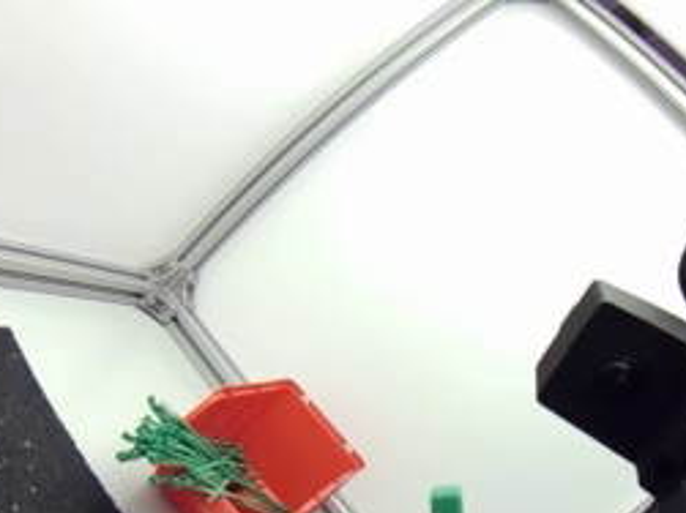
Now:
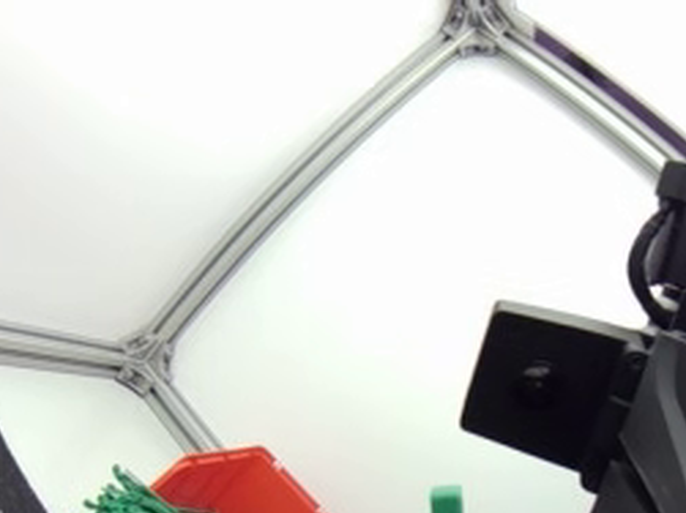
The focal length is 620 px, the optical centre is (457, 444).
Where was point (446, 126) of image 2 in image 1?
[490, 69]
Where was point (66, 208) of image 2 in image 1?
[101, 131]
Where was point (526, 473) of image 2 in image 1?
[552, 420]
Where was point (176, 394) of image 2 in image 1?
[199, 323]
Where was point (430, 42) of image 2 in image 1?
out of view
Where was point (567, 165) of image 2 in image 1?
[610, 117]
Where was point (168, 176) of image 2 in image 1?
[206, 102]
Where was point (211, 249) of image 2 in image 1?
[242, 178]
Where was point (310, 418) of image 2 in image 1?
[337, 353]
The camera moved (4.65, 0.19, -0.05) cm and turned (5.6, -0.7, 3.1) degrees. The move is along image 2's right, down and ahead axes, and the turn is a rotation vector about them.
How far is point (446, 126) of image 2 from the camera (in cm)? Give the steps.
Match in image 1: (490, 69)
Lens distortion: too large to triangulate
Estimated depth ≈ 82.5 cm
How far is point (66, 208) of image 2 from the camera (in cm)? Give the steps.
Match in image 1: (101, 131)
Lens distortion: too large to triangulate
Estimated depth ≈ 56.5 cm
